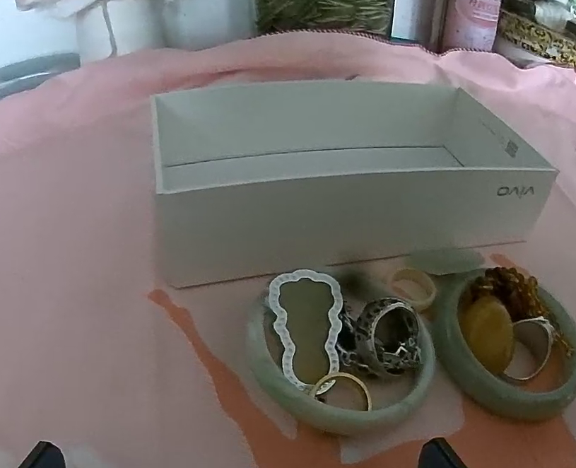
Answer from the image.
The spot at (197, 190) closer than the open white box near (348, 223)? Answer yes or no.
yes
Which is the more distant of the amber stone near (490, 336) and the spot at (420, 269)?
the spot at (420, 269)
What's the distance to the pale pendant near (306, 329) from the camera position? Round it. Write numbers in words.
six inches
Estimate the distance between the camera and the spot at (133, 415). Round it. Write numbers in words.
five inches
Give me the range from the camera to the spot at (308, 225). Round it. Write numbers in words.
seven inches
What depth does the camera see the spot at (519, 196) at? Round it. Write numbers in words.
seven inches
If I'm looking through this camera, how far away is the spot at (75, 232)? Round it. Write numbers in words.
eight inches
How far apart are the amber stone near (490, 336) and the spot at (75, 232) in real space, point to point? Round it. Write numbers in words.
seven inches
